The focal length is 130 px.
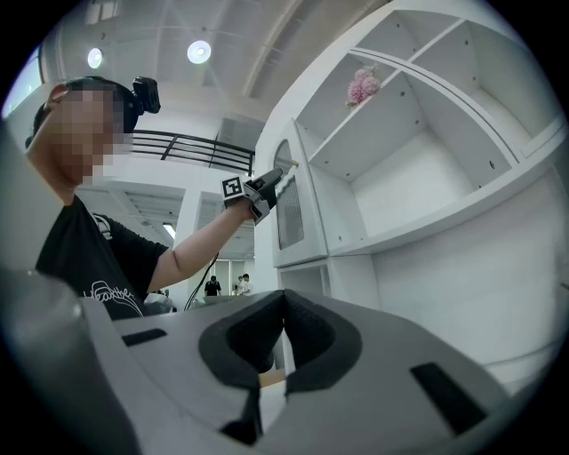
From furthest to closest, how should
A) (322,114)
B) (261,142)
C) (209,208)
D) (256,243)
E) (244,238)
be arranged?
1. (244,238)
2. (209,208)
3. (261,142)
4. (256,243)
5. (322,114)

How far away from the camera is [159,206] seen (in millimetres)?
2157

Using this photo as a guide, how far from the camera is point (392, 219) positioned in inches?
14.65

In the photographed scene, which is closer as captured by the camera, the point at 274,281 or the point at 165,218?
the point at 274,281

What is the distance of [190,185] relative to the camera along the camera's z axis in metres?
1.548

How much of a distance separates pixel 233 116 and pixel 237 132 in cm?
44.0

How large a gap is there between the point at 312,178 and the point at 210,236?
1.143 feet

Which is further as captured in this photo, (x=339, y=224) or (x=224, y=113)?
(x=224, y=113)

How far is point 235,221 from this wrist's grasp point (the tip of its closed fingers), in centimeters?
30.1

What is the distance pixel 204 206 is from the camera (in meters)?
2.303

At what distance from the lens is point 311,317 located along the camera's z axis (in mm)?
72

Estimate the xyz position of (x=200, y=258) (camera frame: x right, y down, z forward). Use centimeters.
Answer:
(-23.6, 9.0, 33.7)

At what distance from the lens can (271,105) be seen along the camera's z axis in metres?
3.233

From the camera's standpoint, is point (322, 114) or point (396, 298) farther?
point (322, 114)

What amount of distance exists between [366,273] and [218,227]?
18.32 inches

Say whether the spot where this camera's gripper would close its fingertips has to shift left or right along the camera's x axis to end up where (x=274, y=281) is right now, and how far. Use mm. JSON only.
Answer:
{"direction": "left", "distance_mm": 78}

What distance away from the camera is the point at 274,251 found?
544 millimetres

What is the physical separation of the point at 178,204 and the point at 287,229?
2.752m

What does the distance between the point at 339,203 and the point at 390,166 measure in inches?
9.49

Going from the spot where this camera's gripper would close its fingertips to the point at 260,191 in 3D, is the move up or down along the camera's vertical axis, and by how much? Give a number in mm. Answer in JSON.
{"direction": "up", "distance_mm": 152}

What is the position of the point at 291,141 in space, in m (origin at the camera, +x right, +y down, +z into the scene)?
(0.029, -0.359, 0.514)

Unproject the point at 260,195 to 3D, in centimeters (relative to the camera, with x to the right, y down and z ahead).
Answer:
(-6.9, -8.6, 37.0)

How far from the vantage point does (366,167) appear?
0.442m

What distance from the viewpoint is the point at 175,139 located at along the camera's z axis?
178.5 centimetres

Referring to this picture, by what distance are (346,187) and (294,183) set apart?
211 mm

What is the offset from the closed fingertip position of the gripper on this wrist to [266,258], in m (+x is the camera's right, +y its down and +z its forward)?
(-0.172, 0.263, 1.194)

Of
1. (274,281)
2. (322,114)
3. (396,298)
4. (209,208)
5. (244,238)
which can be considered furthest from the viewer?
(244,238)
